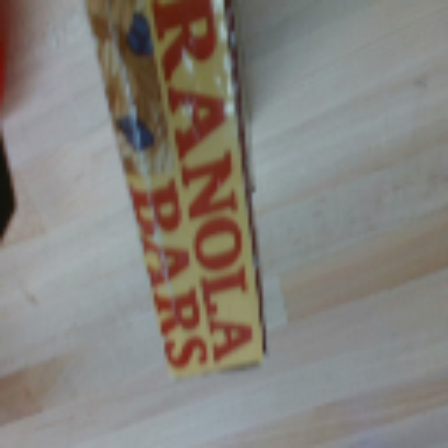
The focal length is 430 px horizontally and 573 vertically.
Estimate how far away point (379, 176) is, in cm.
27.0
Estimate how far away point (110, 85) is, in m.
0.11
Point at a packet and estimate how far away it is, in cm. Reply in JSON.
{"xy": [183, 194], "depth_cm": 12.3}
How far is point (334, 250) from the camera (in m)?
0.29
